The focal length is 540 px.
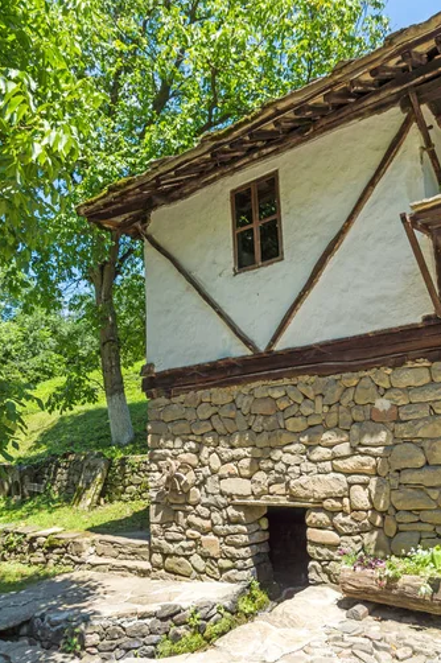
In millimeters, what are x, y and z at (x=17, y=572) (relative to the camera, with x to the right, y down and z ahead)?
(-3181, 3787, 8432)

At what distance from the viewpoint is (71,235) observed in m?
10.8

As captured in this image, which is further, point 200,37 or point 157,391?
point 200,37

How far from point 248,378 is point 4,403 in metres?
2.74

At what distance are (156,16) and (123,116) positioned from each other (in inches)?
125

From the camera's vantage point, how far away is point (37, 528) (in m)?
9.14

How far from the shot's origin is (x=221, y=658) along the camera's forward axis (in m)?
4.29

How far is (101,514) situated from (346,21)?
1155cm

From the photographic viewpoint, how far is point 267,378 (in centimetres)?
605

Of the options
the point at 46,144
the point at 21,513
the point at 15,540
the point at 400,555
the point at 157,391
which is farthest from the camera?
the point at 21,513

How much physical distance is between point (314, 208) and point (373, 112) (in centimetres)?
107

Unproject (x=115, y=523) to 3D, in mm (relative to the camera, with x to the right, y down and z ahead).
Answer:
(-1769, 3243, 9033)

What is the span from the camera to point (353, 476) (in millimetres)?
5182

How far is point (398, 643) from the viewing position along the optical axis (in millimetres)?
3933

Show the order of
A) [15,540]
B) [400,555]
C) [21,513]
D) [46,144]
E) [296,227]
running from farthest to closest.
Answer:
[21,513] > [15,540] > [296,227] > [400,555] > [46,144]

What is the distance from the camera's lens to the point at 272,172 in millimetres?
6295

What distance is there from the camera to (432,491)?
464 cm

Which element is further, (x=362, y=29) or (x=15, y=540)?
(x=362, y=29)

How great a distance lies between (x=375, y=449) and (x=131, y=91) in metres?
11.0

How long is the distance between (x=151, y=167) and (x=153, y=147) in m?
5.16

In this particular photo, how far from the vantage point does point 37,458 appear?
12917 millimetres

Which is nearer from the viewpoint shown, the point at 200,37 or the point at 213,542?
the point at 213,542

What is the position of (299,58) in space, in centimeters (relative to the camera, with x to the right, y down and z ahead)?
(174, -599, 1204)
